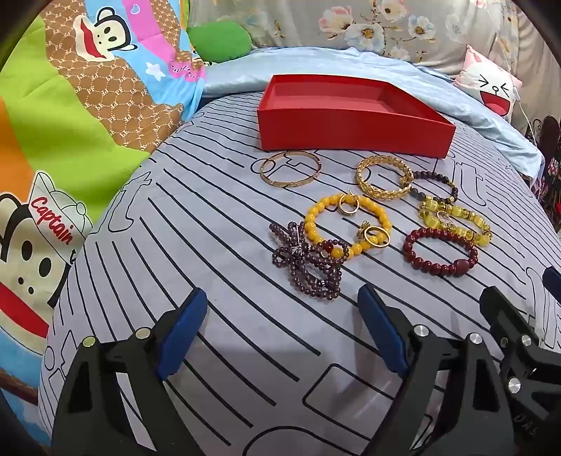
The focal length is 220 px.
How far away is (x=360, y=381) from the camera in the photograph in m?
0.088

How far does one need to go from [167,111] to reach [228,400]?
1.484ft

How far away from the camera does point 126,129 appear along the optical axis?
0.922ft

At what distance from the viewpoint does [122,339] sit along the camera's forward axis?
0.342ft

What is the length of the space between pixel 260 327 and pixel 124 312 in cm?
10.2

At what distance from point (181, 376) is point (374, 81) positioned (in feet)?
1.702

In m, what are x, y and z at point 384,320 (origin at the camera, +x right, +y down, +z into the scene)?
(0.046, 0.041, 0.082)

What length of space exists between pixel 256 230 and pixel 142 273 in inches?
3.82

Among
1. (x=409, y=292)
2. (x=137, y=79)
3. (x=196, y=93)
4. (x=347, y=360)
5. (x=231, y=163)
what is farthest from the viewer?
(x=196, y=93)

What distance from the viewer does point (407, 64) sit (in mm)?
742

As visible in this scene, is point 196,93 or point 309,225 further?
point 196,93

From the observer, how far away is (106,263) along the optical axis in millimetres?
144

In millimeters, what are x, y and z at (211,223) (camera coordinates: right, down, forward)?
(-55, -3, 168)

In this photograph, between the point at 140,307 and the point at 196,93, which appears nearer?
the point at 140,307

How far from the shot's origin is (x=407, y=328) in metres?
0.072

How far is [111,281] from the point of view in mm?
133

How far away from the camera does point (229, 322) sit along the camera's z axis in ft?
0.383

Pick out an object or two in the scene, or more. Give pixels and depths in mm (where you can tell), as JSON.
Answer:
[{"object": "empty red box", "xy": [350, 135], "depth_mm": 210}, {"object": "purple bead strand", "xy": [309, 259]}, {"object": "dark red bead bracelet", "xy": [439, 253]}, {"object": "yellow bead bracelet", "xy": [346, 224]}, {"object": "thin gold bangle", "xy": [290, 170]}, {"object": "gold chain bracelet", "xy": [384, 177]}]
